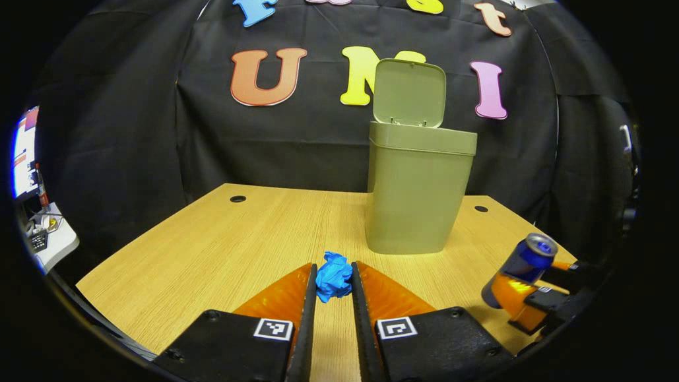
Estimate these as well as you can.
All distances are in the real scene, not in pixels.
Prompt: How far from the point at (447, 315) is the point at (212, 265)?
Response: ~37.0 cm

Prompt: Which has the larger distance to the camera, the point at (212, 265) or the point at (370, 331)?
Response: The point at (212, 265)

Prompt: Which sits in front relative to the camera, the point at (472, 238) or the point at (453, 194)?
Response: The point at (453, 194)

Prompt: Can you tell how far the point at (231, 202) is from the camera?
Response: ~58.1 cm

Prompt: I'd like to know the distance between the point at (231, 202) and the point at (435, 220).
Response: ~55.1 cm

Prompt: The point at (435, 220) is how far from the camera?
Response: ~35.4 cm

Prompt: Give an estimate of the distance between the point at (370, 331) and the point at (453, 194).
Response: ~32.8 cm

